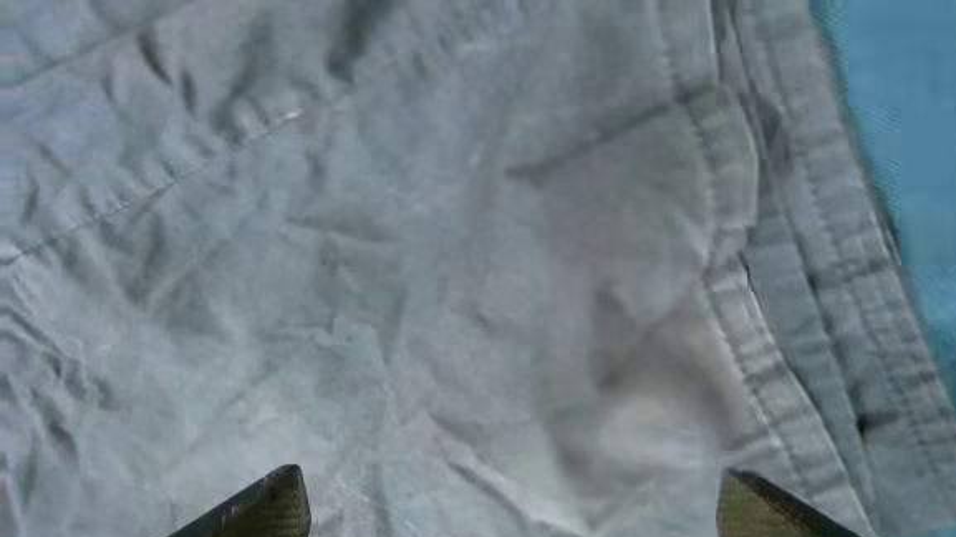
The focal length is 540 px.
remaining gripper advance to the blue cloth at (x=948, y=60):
6.2 cm
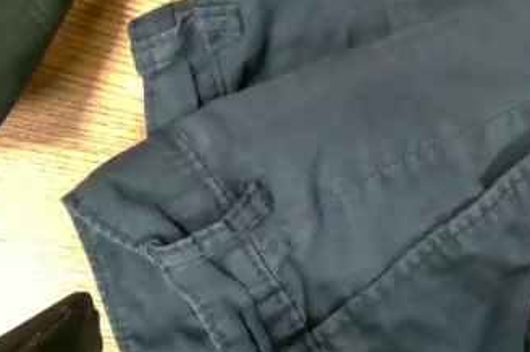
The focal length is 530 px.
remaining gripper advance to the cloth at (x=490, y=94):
12.7 cm
